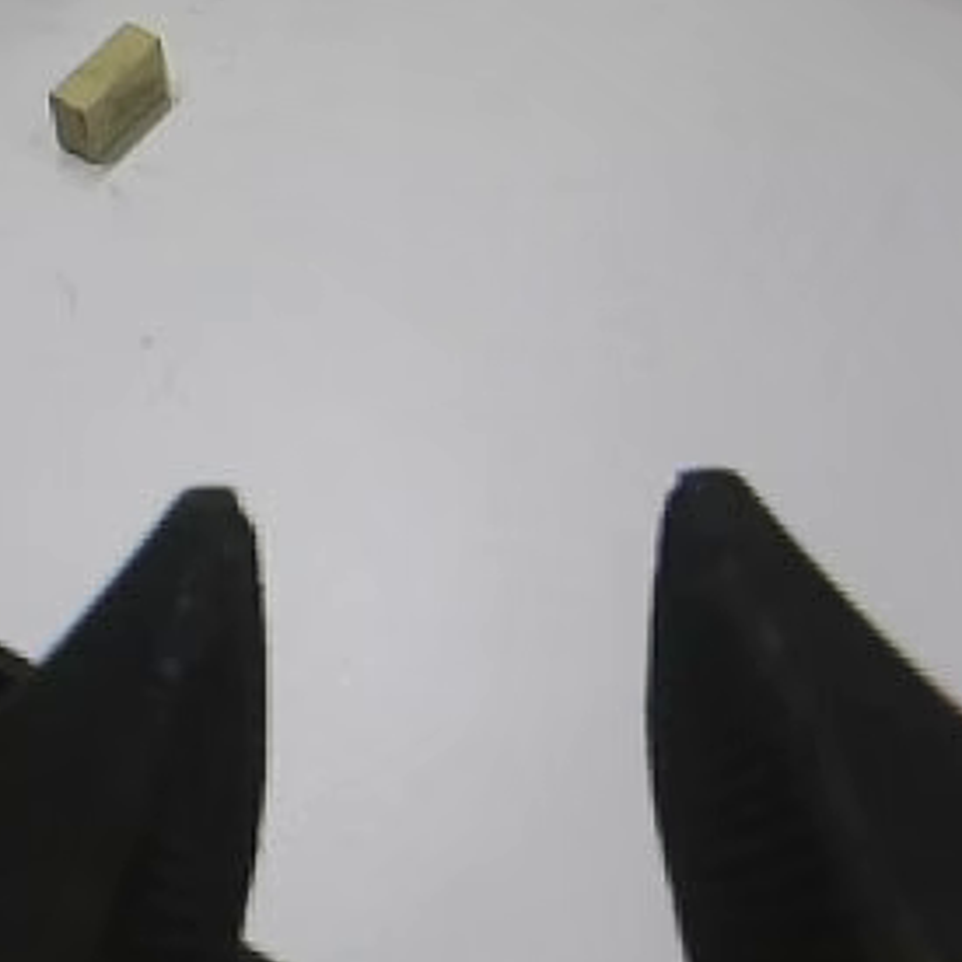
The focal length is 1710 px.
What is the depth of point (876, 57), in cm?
47.7
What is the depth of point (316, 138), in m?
0.452
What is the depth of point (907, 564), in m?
0.379
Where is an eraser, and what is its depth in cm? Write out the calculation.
Location: (110, 89)
Edge pixels: (59, 146), (164, 53)
Span in the image = √((164 - 59)² + (146 - 53)²) = 140 px
Physical span ≈ 3.6 cm
Distance = focal length × physical span / span in the image = 1710 × 3.6 / 140 = 44.0 cm
